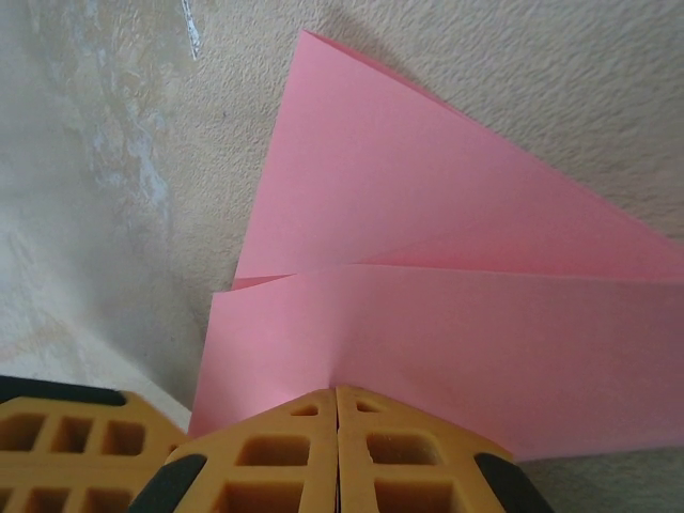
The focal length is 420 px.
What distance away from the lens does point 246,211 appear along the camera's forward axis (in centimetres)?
9.1

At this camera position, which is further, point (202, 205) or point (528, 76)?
point (202, 205)

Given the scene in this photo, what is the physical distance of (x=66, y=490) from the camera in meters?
0.094

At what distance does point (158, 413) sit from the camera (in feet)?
0.392

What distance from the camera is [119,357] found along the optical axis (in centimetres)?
17.2

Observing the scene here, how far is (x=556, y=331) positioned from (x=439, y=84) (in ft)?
0.126

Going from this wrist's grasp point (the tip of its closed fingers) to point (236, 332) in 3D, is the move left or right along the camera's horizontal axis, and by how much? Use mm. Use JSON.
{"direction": "left", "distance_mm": 26}

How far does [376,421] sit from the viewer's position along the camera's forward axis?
74 millimetres

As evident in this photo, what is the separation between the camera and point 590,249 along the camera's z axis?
54mm

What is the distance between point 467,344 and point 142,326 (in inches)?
4.68

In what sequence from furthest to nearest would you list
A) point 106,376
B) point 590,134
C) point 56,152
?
point 106,376 → point 56,152 → point 590,134

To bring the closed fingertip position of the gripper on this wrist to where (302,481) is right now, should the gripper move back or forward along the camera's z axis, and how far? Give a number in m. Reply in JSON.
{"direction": "back", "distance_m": 0.036}

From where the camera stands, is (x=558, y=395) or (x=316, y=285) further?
(x=316, y=285)

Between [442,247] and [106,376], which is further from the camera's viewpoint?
[106,376]

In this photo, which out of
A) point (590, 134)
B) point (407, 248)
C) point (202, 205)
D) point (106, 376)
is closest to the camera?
point (590, 134)

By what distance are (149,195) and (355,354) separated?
0.072 metres

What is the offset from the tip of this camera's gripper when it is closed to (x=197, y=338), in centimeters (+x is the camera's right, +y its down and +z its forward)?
(-4.3, -0.9, 3.1)

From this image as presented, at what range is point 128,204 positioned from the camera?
0.122 metres

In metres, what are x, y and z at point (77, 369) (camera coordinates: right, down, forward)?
(-0.137, 0.060, 0.219)

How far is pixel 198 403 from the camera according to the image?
0.128 m

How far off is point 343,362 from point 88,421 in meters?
0.074

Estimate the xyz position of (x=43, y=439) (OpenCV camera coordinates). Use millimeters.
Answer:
(-71, 45, 100)

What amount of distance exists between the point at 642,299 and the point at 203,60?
0.276 ft

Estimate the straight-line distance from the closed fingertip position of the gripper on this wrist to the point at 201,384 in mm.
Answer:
51

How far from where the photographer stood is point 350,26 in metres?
0.062

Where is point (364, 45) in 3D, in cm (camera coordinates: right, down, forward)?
(0.4, -3.0, 6.1)
